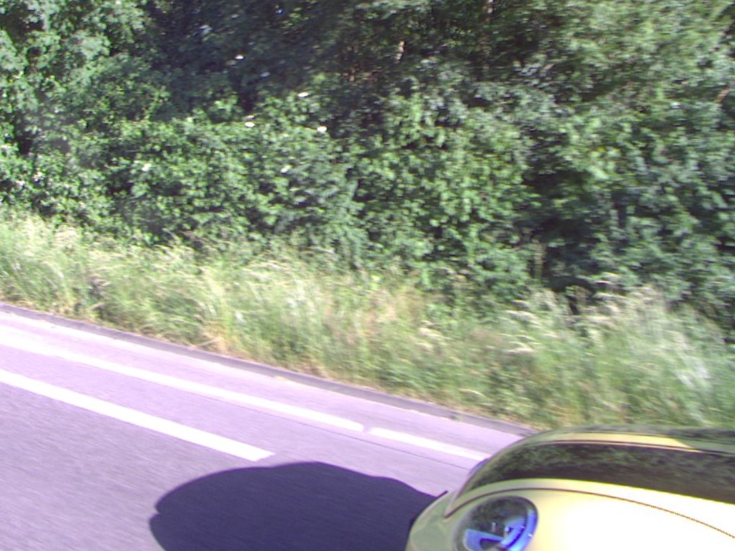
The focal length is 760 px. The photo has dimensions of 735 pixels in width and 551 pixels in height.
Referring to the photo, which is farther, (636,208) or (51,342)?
(636,208)

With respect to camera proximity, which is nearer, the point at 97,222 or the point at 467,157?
the point at 467,157

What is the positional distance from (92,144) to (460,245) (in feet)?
21.3

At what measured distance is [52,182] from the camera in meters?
13.1

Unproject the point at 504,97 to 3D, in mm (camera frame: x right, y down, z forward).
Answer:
(2014, -2598, 11959)

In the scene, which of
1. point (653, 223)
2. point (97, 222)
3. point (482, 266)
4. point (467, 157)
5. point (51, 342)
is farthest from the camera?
point (97, 222)

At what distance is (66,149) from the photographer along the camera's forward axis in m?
13.8

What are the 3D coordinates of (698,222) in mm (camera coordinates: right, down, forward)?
(3773, -623, 9742)

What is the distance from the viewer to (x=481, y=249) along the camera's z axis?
11159 millimetres

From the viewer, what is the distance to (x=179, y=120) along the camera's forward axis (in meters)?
12.2

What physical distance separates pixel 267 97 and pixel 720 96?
6925 millimetres

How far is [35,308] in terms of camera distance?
9993mm

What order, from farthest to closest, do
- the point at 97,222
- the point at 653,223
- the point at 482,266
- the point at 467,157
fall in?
1. the point at 97,222
2. the point at 482,266
3. the point at 467,157
4. the point at 653,223

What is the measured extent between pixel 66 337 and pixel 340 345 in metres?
3.22

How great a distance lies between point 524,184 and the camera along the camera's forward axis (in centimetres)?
1270

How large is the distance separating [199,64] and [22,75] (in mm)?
3988

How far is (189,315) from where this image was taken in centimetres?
923

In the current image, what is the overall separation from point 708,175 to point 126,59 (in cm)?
978

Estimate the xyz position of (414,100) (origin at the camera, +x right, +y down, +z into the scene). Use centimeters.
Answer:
(65, -245, 1129)

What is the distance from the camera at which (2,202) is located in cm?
1363

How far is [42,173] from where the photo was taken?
43.3ft

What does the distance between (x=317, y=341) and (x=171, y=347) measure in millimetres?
1835

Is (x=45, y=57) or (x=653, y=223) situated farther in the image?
(x=45, y=57)
